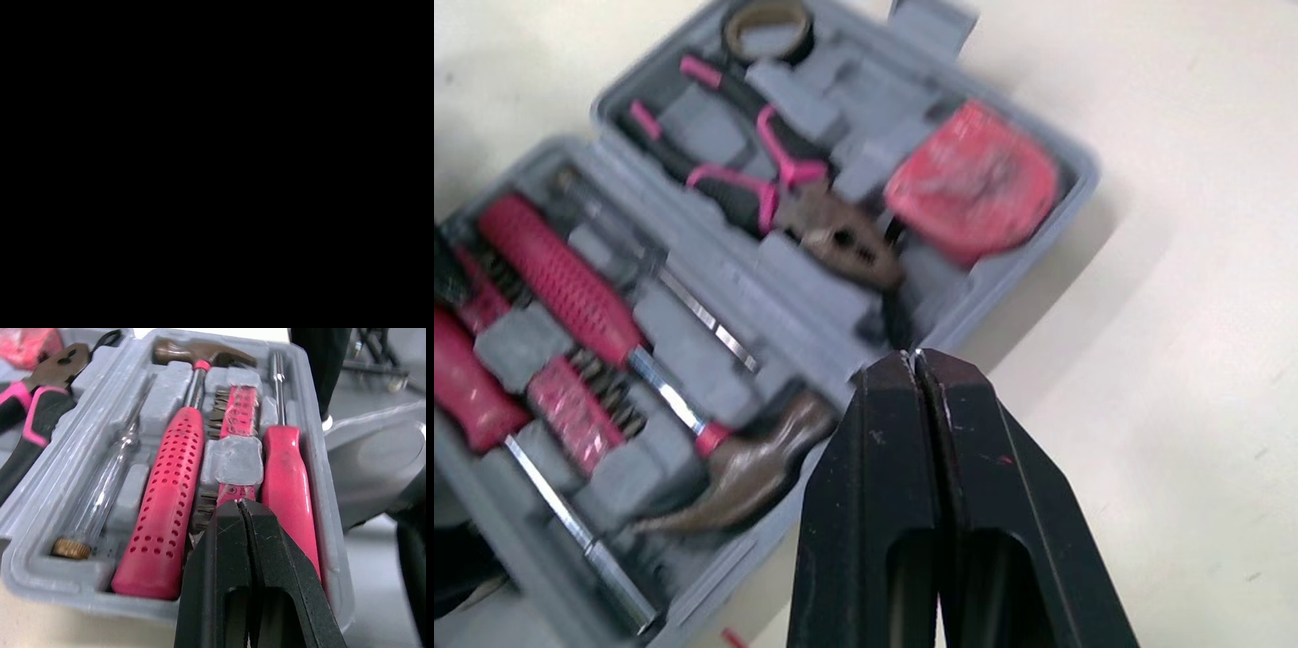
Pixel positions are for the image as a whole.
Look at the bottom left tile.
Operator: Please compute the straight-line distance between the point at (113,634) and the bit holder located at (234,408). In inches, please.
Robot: 4.8
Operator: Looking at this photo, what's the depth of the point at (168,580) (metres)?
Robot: 0.090
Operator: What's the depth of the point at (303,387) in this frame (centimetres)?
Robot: 17.6
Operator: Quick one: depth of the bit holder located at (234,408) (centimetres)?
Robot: 14.9
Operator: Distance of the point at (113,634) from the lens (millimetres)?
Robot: 87
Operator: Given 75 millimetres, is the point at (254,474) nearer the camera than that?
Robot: no
